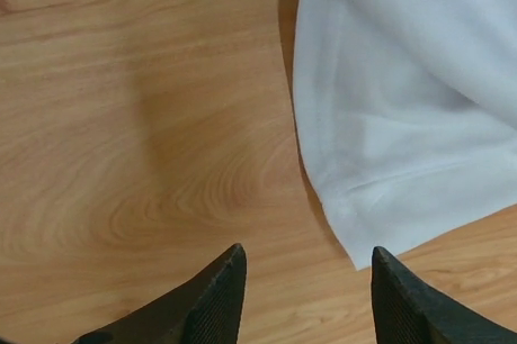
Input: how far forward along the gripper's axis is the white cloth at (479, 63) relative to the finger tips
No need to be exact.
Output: 7cm.
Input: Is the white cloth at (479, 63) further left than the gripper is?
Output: No.
